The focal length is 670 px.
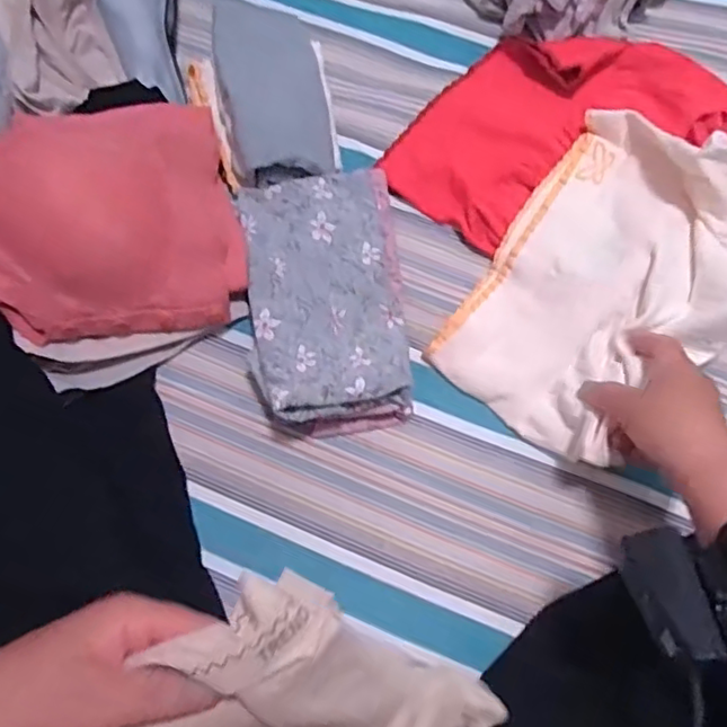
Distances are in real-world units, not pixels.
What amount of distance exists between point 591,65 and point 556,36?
53 mm

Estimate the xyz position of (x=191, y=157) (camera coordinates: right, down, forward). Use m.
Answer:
(-0.136, -0.163, 0.525)

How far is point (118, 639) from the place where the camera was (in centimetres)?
29.3

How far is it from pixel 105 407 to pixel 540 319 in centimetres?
34.6

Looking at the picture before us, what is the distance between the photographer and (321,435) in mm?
508

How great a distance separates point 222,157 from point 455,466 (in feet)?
1.07

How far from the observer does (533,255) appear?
541 millimetres

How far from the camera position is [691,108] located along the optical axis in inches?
23.62

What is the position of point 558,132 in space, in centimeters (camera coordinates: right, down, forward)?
(17.4, -20.6, 59.3)

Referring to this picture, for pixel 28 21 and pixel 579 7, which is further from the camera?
pixel 579 7

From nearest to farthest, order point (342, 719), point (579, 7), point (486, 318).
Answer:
point (342, 719), point (486, 318), point (579, 7)

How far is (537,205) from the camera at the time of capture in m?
0.56

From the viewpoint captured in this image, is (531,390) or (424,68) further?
(424,68)

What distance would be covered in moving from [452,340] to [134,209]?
26.0cm

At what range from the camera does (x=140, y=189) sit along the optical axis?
48.4cm

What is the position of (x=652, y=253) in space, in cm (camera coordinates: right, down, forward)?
(22.5, -8.6, 52.0)

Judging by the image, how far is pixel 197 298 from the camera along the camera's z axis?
0.51m

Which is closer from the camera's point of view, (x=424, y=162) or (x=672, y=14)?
(x=424, y=162)

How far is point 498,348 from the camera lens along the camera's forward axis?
529 mm

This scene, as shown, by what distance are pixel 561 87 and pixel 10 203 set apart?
18.79 inches

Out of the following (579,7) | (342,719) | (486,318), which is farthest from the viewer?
(579,7)

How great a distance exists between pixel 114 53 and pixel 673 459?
558 mm

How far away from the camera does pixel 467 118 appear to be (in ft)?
1.95
